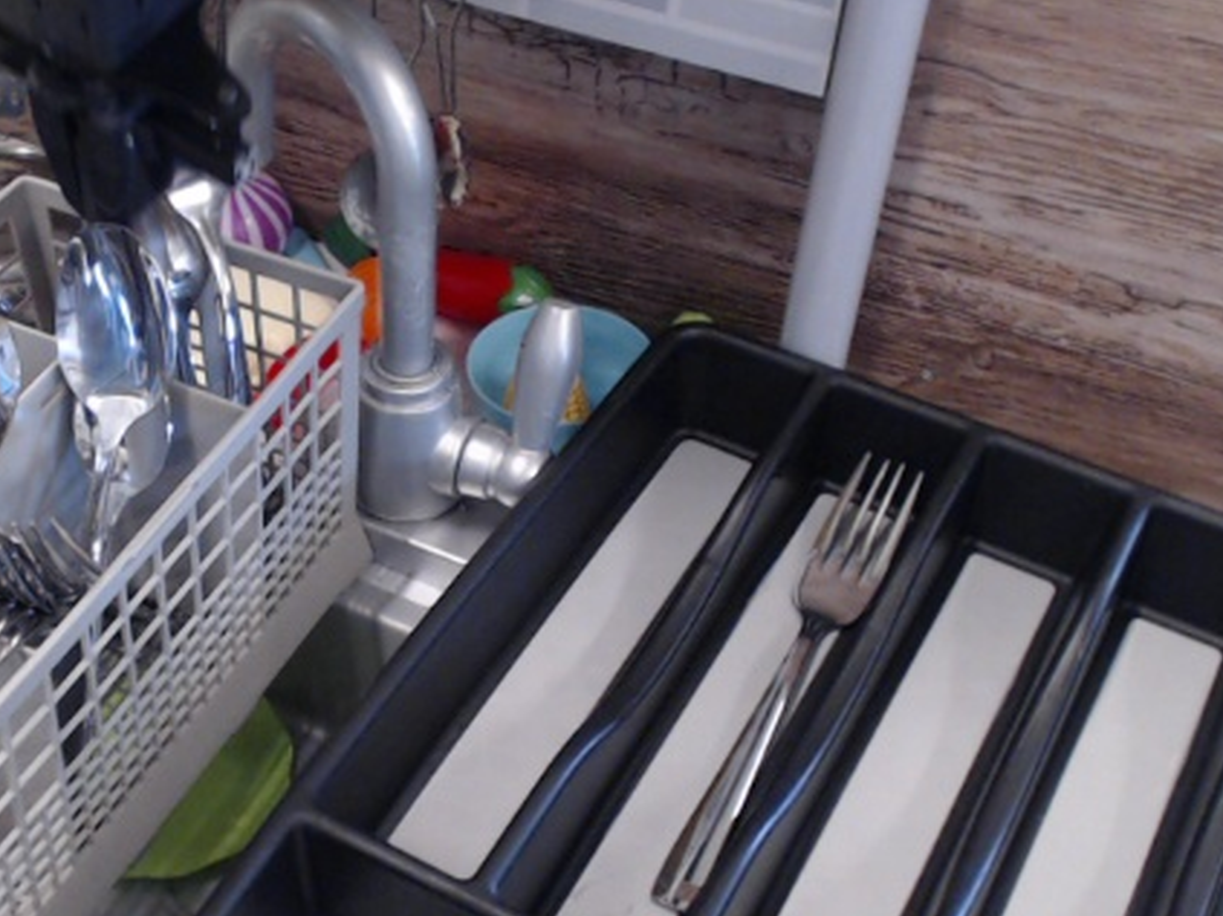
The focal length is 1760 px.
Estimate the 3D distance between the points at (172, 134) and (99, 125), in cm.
2.0
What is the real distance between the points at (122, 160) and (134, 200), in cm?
1.9
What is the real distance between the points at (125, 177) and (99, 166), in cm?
1.0
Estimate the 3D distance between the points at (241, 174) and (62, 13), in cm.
6.5
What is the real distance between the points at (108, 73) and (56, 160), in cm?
5.0
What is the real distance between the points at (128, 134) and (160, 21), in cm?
3.2
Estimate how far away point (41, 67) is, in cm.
50.0
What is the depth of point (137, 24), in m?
0.478
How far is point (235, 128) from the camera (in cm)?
48.4
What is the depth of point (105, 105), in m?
0.499
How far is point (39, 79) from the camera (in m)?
0.499
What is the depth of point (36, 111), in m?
0.508
